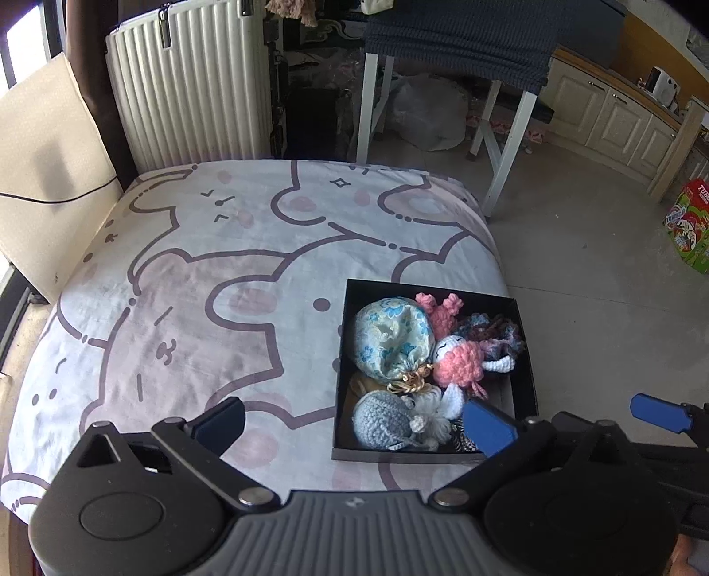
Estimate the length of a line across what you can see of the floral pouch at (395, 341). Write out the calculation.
True size ≈ 8.6 cm
Opposite edges: (350, 336), (435, 346)
Size in pixels = √((435 − 350)² + (346 − 336)²) = 86 px
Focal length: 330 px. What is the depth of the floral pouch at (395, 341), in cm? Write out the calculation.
Distance from the camera = focal length × true size ÷ size in pixels = 330 × 8.6 ÷ 86 = 33.0 cm
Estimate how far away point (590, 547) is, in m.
0.036
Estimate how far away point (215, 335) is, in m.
0.374
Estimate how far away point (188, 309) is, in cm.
39.3
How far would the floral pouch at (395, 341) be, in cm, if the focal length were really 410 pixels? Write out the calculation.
Distance from the camera = focal length × true size ÷ size in pixels = 410 × 8.6 ÷ 86 = 41.0 cm
